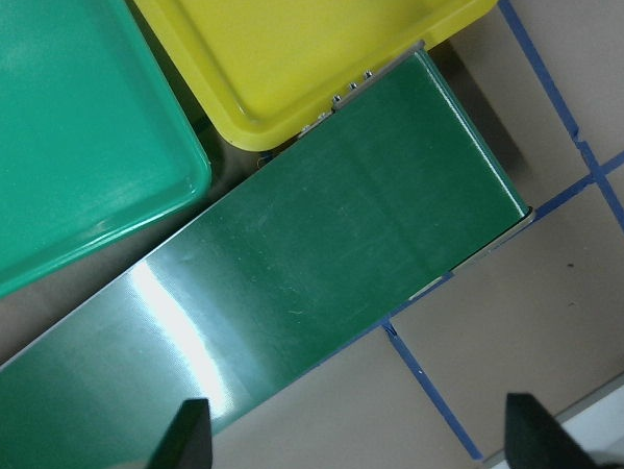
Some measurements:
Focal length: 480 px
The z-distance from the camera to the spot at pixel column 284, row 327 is 0.382 m.
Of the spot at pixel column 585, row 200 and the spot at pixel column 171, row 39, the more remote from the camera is the spot at pixel column 585, row 200.
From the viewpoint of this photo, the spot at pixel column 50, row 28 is 0.396 m away.
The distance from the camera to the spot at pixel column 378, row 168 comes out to 0.360 m.
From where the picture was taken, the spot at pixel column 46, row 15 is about 0.393 m away.
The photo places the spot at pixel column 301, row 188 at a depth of 0.362 m.
